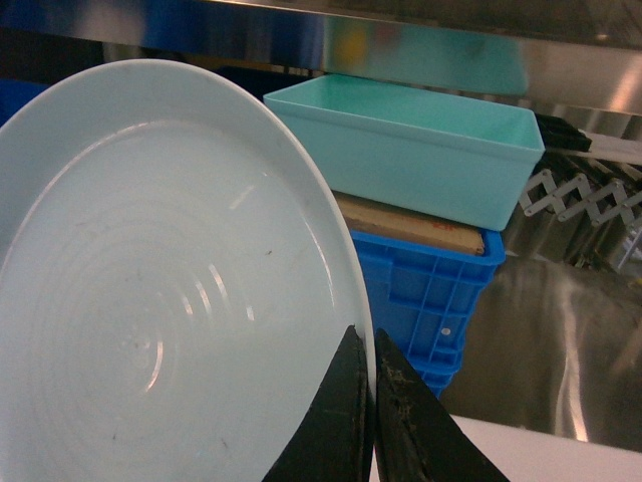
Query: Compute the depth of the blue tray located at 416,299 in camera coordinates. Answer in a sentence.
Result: The camera is separated from the blue tray located at 416,299 by 448 mm.
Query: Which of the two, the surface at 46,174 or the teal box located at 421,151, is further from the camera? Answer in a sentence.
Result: As for the surface at 46,174 and the teal box located at 421,151, the farther away is the teal box located at 421,151.
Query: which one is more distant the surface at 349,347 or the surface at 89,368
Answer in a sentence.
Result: In this photo, of the surface at 349,347 and the surface at 89,368, the more distant one is the surface at 89,368.
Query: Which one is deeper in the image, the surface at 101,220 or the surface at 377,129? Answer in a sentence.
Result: Between the surface at 377,129 and the surface at 101,220, the object deeper in the scene is the surface at 377,129.
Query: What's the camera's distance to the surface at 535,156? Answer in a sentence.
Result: The scene depth at the surface at 535,156 is 404 mm.
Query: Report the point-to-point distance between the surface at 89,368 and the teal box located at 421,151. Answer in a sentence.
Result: The 3D distance between the surface at 89,368 and the teal box located at 421,151 comes to 387 mm.
